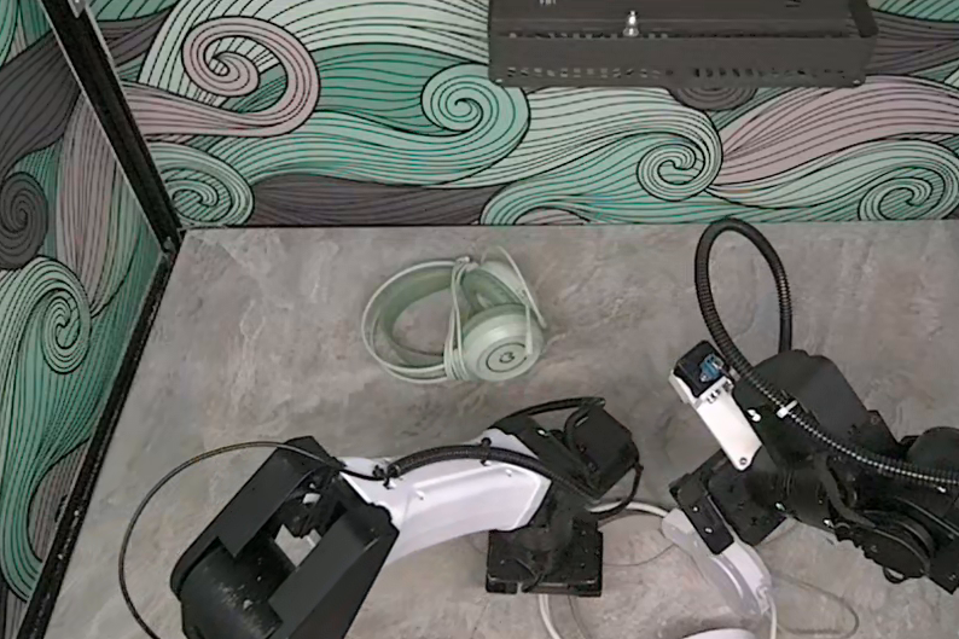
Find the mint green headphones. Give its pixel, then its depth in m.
(463, 320), 1.036 m
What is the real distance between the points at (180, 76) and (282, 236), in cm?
25.8
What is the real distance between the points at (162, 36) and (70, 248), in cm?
27.6
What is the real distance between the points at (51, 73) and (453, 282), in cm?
51.6
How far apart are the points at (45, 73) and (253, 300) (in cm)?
35.7
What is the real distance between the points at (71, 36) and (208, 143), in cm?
20.7
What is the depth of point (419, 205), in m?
1.256
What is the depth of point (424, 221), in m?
1.262
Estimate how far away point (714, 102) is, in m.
1.142
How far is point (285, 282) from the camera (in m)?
1.191
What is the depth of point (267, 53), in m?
1.084
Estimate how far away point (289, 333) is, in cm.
114.4
